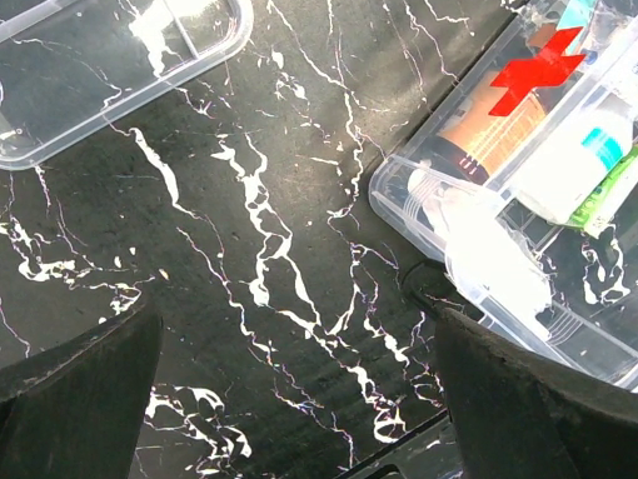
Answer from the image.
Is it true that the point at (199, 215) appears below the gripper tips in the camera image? no
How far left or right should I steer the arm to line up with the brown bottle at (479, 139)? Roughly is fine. right by 93 millimeters
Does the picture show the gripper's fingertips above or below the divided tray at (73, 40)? below
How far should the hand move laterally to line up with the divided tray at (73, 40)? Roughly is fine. left by 118 millimeters
